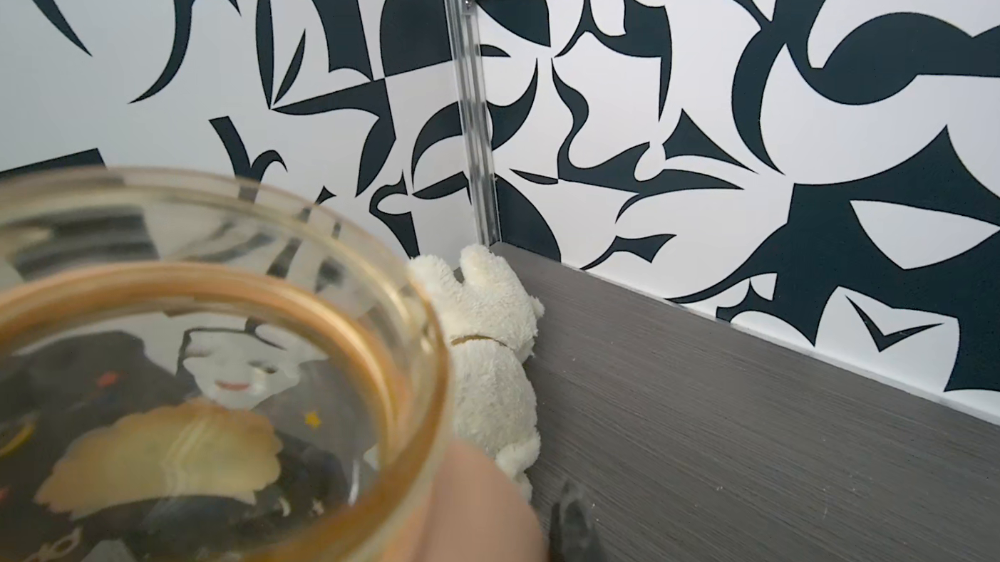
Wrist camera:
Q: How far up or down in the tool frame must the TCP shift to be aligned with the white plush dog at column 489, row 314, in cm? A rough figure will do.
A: down by 21
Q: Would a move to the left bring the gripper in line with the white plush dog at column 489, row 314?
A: yes
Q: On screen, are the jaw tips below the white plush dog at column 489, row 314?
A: yes
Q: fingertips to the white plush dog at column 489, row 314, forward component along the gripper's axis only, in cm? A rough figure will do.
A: 36
